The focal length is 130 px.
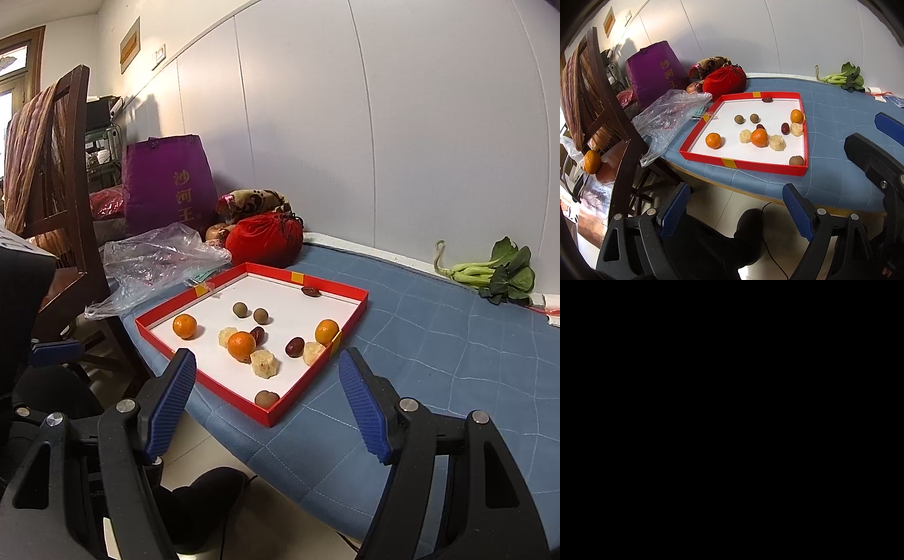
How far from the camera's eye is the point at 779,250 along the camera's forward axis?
369mm

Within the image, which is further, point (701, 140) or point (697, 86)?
point (697, 86)

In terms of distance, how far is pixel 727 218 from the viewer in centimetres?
51.7

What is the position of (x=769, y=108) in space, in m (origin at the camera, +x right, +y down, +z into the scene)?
(0.095, -0.109, 0.346)

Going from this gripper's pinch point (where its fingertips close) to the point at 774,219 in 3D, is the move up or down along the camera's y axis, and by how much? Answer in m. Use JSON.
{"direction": "down", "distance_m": 0.251}

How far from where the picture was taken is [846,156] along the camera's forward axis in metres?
0.190

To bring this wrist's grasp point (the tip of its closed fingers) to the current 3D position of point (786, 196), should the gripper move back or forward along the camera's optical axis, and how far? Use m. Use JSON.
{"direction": "back", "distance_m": 0.031}

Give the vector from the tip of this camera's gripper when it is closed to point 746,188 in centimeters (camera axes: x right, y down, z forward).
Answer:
(2.1, 3.8, 10.1)

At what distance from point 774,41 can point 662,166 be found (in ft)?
2.176

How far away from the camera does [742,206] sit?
536 mm

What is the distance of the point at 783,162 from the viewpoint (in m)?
0.227

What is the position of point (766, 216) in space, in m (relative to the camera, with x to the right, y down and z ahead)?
(0.128, 0.274, 0.477)

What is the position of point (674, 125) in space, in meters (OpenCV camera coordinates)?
(-0.192, -0.072, 0.383)

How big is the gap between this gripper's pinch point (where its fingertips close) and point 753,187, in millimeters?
102

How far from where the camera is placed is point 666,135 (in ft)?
1.176

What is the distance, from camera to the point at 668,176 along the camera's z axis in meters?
0.487

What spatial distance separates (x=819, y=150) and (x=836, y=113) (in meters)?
0.165

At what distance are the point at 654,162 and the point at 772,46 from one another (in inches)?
25.15

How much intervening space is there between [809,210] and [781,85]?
1.500ft

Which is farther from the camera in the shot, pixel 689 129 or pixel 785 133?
pixel 689 129

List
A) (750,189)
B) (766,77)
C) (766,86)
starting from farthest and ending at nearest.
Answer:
(766,77) → (766,86) → (750,189)

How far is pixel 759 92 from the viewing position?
1.231 feet

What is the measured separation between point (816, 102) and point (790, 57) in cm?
24.8

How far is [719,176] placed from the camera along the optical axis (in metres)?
0.253

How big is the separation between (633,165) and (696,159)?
20.6 cm

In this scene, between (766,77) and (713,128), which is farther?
(766,77)

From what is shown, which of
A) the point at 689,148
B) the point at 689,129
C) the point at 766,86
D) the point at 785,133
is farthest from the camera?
the point at 766,86
